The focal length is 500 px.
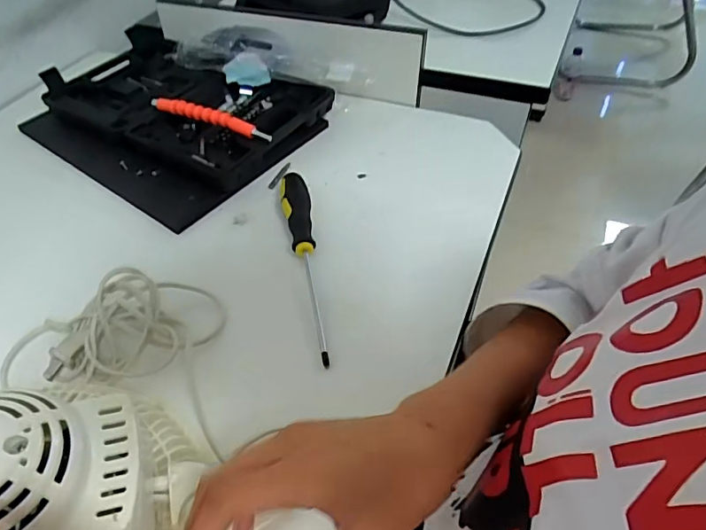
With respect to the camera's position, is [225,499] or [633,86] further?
[633,86]

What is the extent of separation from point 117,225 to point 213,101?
0.235 m

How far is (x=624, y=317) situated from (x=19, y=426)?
0.285 m

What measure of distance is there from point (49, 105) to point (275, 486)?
631 mm

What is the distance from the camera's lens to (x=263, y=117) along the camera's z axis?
1.914 feet

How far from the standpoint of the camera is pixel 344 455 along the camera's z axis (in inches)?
9.14

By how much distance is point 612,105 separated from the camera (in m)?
2.278

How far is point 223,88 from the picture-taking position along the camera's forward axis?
0.639 metres

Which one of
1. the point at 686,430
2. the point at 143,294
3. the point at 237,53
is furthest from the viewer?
the point at 237,53

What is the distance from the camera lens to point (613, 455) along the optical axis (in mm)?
207

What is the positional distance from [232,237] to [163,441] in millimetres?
228

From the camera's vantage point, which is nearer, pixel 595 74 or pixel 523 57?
pixel 523 57

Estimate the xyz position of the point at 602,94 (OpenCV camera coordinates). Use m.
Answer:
(1.037, -0.716, 2.216)

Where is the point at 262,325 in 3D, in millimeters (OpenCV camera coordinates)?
(-79, 52, 429)

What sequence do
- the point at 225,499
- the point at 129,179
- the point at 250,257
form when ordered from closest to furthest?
1. the point at 225,499
2. the point at 250,257
3. the point at 129,179

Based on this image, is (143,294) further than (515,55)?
No

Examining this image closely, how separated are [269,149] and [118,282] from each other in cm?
23.2

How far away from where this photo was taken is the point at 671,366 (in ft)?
0.691

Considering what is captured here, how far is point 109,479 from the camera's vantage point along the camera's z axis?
233mm

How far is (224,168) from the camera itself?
0.531 meters

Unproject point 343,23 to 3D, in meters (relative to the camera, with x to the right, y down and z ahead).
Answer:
(-0.014, -0.301, 0.629)

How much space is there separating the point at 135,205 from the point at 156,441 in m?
0.300

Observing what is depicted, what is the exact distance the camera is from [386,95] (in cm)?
66.3
